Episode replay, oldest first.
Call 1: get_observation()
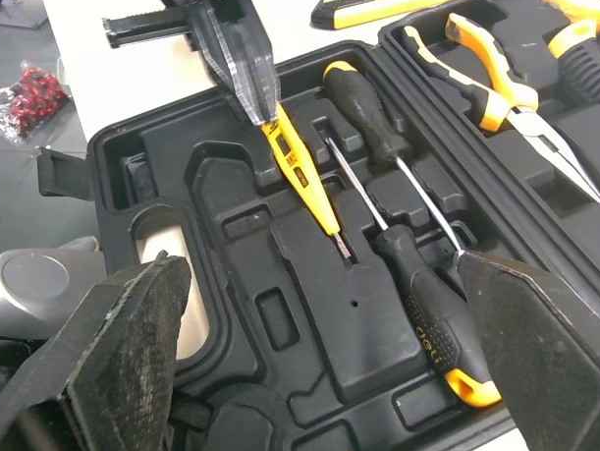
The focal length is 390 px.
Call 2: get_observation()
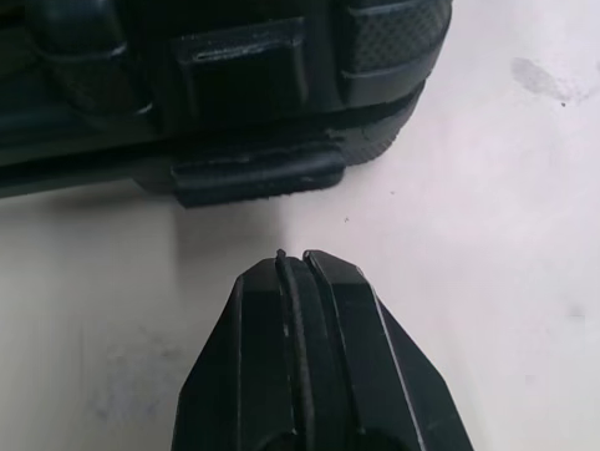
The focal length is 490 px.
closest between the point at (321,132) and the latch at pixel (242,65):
latch at pixel (242,65)
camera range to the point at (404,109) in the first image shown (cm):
22.7
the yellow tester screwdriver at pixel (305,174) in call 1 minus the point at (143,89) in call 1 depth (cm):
-8.7
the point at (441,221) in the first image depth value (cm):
19.6
